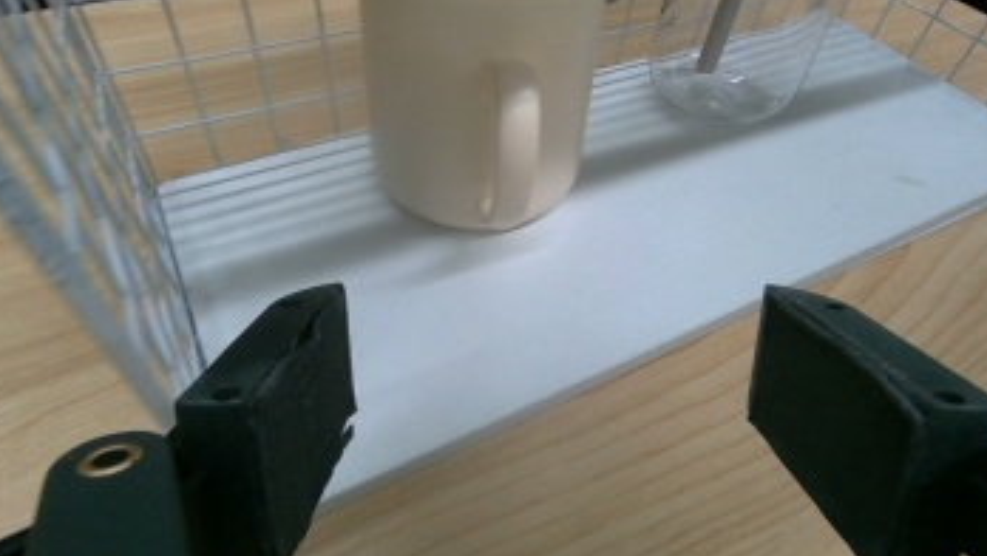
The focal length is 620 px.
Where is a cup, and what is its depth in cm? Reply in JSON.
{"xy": [480, 15], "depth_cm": 16.9}
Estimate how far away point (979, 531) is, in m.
0.065
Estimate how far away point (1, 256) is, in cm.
23.5
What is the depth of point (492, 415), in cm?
18.8
